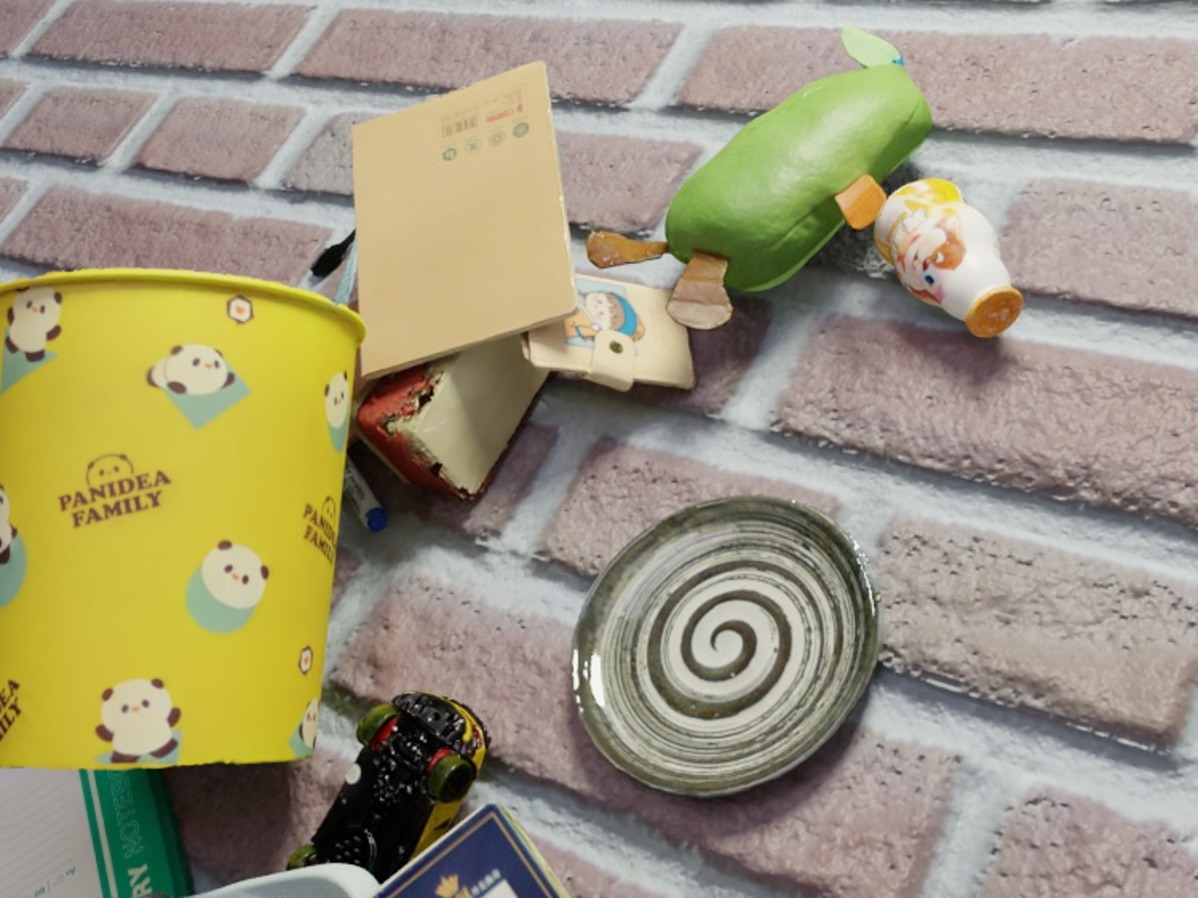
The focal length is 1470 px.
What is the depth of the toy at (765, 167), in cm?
95.0
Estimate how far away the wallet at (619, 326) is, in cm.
93.3
